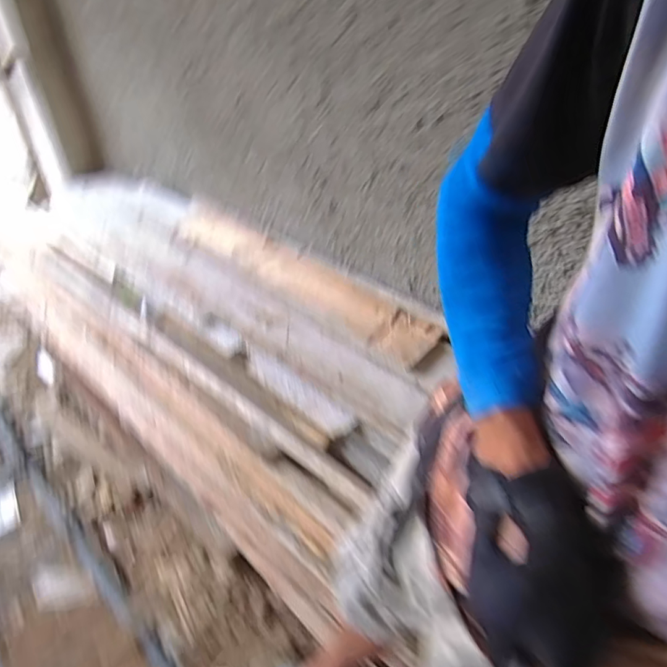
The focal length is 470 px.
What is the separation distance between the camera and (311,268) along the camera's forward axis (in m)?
1.44

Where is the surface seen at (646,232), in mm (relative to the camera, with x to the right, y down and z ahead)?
(156, -51, 245)

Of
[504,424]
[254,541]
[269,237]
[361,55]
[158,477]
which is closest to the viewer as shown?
[504,424]

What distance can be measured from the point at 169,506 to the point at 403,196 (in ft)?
3.54

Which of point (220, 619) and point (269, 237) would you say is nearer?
point (220, 619)

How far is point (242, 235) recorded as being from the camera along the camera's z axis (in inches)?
62.08

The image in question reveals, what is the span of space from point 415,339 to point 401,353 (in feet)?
0.20

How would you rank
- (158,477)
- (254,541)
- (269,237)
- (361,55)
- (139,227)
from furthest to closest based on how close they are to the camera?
(139,227) → (269,237) → (158,477) → (254,541) → (361,55)

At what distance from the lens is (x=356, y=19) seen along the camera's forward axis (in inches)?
41.37

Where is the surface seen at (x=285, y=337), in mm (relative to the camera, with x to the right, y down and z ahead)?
(-138, 9, 1345)

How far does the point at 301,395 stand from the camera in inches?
50.23

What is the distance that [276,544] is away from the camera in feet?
3.96

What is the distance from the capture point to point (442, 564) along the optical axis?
1.561 ft

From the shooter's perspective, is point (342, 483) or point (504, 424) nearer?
point (504, 424)

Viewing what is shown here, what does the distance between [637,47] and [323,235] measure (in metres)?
1.25

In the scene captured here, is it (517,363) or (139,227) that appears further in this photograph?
(139,227)

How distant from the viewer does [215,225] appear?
1.64m

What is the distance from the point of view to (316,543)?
1132 mm

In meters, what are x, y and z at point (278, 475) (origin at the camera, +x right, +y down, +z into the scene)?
(-0.142, 0.359, 1.220)

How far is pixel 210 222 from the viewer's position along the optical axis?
166.3 centimetres

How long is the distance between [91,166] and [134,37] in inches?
33.46

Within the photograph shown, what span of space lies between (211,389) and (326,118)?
2.703ft

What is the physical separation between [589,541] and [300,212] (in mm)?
1255
